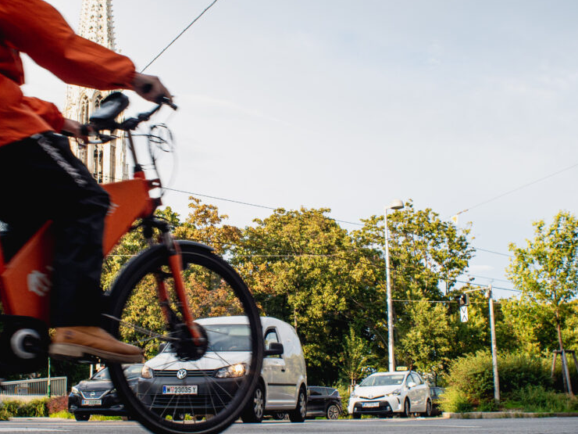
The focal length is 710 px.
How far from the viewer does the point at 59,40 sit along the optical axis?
2657 mm

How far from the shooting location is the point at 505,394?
24953 millimetres

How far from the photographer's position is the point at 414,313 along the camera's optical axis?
121 feet

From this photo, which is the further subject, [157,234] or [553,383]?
[553,383]

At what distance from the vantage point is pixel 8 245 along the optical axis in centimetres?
280

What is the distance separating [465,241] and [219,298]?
133 feet

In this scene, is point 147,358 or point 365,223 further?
point 365,223

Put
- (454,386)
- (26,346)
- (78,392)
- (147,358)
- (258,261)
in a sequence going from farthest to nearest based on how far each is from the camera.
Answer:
(258,261) > (454,386) > (78,392) > (147,358) > (26,346)

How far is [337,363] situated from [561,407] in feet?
55.2

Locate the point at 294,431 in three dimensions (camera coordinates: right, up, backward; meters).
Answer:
(0.04, -1.92, -6.23)

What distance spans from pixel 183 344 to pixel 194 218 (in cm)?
3416

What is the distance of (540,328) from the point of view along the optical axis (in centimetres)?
2816

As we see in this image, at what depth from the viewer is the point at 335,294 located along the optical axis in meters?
37.3

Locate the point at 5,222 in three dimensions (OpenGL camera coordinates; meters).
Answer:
(-1.15, -0.02, -2.81)

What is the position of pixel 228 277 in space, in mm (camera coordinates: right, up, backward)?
(-328, -332, -3788)

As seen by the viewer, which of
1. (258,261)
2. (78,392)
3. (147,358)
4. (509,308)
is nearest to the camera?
(147,358)

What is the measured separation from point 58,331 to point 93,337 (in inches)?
5.5

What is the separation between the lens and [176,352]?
3.55 m

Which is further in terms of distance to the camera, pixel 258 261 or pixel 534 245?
pixel 258 261

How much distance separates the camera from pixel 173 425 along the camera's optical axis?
3243 millimetres

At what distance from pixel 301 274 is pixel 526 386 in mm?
14884

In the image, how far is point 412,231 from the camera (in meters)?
42.6

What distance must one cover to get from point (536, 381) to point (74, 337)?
25212 millimetres
